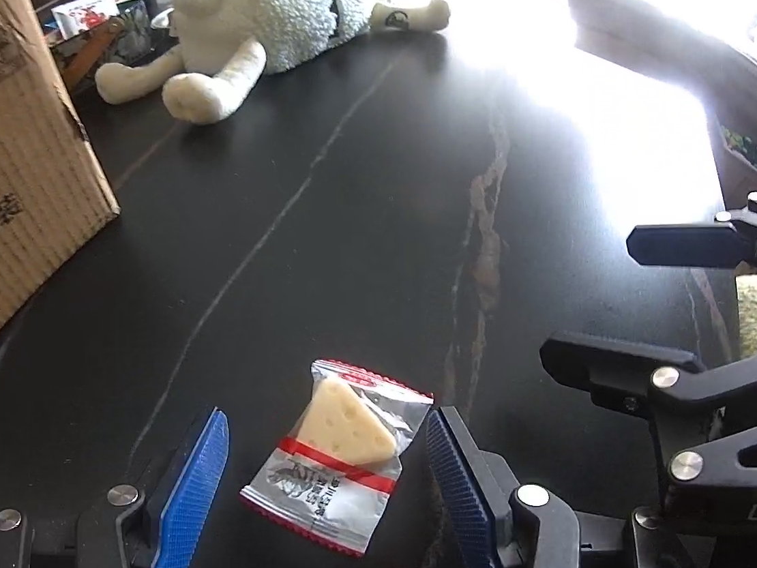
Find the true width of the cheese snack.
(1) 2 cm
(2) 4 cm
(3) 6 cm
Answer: 2
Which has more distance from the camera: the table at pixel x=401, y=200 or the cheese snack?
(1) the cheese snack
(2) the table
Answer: 2
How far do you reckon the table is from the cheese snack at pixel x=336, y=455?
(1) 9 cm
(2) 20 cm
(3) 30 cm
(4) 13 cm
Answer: 4
